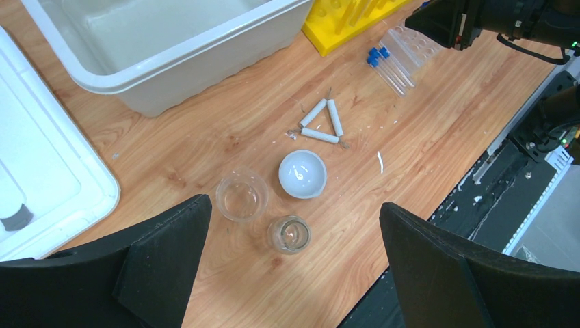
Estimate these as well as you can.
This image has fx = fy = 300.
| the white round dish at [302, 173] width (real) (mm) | 66 |
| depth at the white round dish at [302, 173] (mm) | 396 |
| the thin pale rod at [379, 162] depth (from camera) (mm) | 440 |
